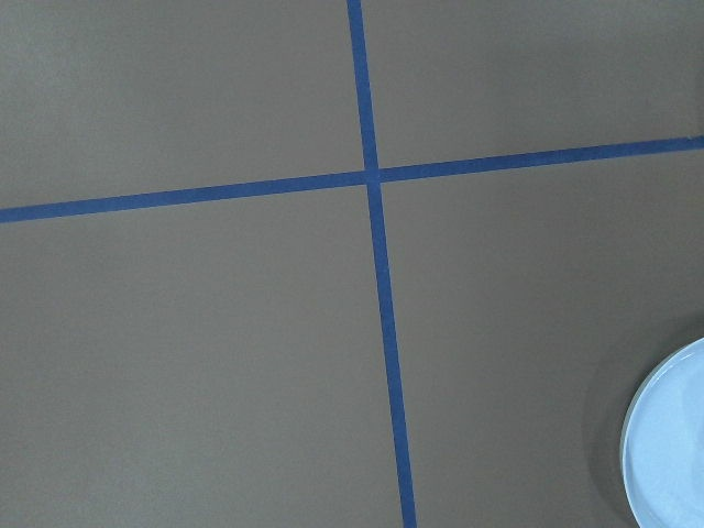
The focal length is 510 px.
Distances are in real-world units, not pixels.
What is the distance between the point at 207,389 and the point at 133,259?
10.9 cm

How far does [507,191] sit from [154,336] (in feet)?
0.908

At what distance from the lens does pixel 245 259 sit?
36.9 centimetres

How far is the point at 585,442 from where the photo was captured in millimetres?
377

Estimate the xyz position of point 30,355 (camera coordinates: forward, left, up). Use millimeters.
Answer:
(369, 233, -65)

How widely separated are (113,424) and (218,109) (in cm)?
24.0

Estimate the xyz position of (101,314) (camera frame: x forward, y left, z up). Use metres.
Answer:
(0.369, 0.181, -0.035)

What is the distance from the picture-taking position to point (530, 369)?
375mm

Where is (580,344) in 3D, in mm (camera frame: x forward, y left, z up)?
(375, -167, -58)

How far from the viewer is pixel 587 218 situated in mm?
373

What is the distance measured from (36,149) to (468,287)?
0.327 metres

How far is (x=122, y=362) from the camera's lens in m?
0.370

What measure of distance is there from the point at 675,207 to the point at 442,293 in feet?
0.600

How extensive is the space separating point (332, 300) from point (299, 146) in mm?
114

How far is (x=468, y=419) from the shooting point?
37.5cm

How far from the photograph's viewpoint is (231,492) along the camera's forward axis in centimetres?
37.4

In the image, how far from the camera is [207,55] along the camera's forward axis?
36.4cm

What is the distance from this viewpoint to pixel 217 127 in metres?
0.366
